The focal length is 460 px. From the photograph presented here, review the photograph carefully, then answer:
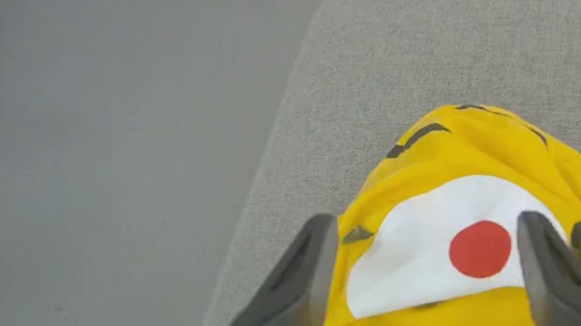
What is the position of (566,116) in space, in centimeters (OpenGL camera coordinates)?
(13.7, 2.5, -20.9)

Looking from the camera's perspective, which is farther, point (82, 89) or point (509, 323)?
point (82, 89)

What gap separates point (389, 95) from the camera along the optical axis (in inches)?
10.61

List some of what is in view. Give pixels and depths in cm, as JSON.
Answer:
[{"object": "floor", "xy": [93, 108], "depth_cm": 94.7}]

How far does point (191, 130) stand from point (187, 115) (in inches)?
1.30

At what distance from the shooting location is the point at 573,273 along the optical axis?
3.02 inches

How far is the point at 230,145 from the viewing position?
0.786 meters

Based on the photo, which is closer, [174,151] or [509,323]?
[509,323]

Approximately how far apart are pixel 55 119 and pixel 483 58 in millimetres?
901

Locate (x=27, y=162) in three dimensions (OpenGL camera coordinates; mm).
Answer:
(-462, -1, -960)

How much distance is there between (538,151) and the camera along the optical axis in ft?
0.498

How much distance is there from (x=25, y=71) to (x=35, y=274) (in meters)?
0.447

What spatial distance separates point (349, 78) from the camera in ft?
0.967

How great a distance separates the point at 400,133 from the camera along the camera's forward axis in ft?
0.824

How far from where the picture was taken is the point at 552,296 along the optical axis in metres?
0.073

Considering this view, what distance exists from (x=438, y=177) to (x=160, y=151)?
2.394 feet

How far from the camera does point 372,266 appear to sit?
0.522 feet

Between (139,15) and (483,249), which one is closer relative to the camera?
(483,249)
